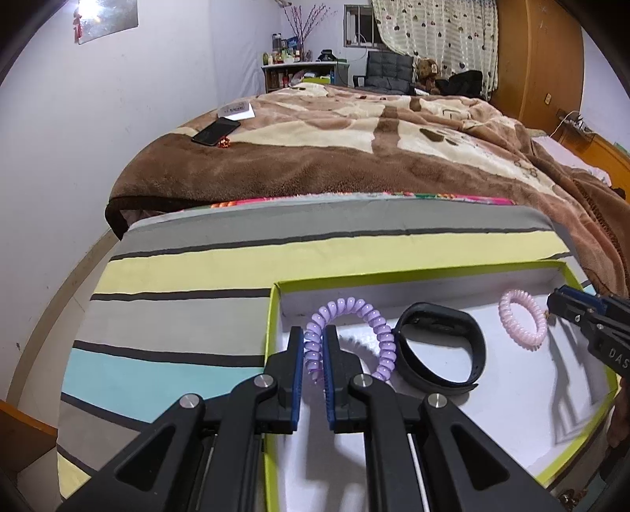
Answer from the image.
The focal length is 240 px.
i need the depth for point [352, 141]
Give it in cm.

52.5

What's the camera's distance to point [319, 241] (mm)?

201

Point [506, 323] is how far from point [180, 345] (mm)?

235

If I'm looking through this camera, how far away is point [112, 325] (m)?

0.146

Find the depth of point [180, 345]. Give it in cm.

14.1

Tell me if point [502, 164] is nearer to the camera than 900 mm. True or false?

True

